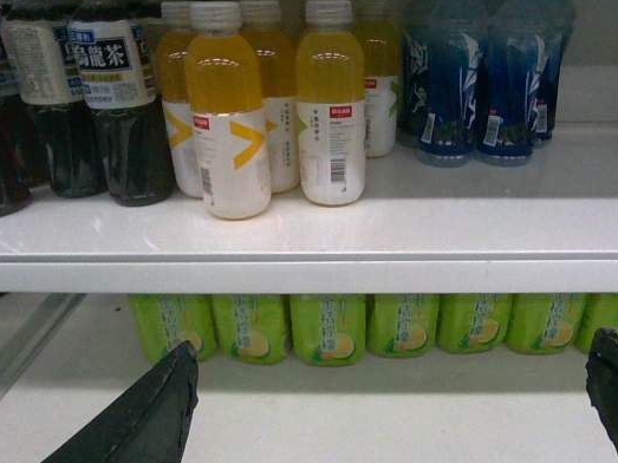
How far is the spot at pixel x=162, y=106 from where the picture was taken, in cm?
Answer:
about 47.9 centimetres
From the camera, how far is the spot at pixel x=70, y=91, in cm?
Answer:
about 48.2 centimetres
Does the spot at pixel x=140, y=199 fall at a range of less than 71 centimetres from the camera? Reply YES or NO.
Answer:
YES
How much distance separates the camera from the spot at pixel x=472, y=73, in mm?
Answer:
about 524 millimetres
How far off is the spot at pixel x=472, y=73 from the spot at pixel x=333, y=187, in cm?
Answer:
about 21.7 centimetres
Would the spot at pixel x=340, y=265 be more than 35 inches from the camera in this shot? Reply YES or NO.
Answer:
NO
